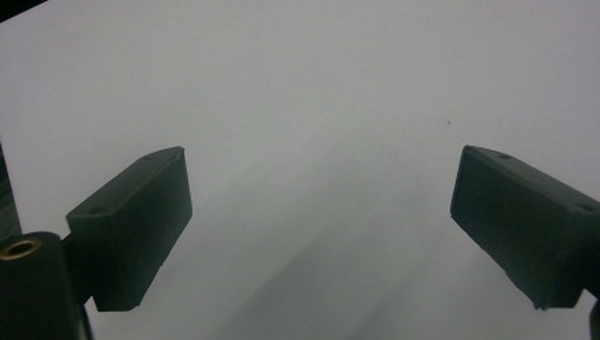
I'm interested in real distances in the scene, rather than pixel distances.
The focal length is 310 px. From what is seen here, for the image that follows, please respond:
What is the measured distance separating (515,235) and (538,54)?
0.149 meters

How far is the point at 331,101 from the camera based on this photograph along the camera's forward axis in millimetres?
177

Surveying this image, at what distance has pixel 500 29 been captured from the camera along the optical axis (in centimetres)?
18.6

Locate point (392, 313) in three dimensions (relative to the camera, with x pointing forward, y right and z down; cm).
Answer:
(11.6, 3.5, 5.4)

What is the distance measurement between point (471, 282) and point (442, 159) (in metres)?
0.057

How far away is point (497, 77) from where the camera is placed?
16.7 cm

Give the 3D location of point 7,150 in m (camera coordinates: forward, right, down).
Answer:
(0.201, -0.193, -0.013)

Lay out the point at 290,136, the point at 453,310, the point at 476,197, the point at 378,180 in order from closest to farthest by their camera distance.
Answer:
the point at 476,197 → the point at 453,310 → the point at 378,180 → the point at 290,136

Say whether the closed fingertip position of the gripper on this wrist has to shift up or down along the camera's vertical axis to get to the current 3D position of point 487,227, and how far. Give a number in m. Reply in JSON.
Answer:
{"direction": "down", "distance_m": 0.020}

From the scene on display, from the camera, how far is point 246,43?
0.220 m

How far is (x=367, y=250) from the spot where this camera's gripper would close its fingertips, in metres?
0.050

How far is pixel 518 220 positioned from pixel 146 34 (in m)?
0.278

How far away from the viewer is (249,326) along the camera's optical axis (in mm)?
122

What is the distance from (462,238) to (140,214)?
0.389 feet

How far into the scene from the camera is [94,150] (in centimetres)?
18.8

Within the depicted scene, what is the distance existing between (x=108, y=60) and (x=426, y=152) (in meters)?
0.243

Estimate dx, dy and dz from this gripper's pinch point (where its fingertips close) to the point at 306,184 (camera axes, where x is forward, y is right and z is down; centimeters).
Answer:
(4.4, -0.2, 1.2)

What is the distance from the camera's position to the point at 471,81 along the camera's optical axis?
0.553 ft

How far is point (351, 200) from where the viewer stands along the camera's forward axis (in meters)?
0.143

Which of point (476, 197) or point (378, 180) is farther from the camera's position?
point (378, 180)

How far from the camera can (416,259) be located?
124 mm

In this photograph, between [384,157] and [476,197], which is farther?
[384,157]

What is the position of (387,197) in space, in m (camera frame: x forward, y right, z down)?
(0.141, 0.040, 0.013)

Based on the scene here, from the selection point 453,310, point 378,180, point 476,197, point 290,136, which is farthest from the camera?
point 290,136

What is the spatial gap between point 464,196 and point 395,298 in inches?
2.02

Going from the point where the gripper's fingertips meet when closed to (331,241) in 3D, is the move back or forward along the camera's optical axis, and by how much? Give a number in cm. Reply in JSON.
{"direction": "forward", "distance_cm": 2.6}
